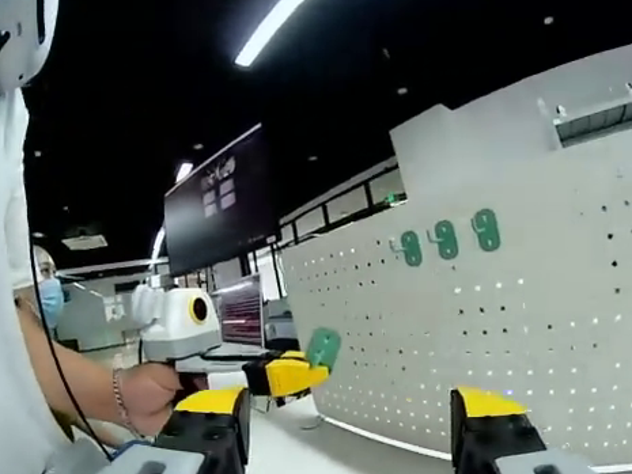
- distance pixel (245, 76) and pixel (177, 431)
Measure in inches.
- Best guess: 107.5 in.
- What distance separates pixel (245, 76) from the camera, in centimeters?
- 225.9 cm, roughly.
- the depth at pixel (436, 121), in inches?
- That's 106.0 in.
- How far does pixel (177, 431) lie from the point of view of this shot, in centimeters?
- 6.9 cm or so.
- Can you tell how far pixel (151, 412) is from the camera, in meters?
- About 0.199 m.
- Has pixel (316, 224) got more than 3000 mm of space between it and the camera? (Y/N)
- Y
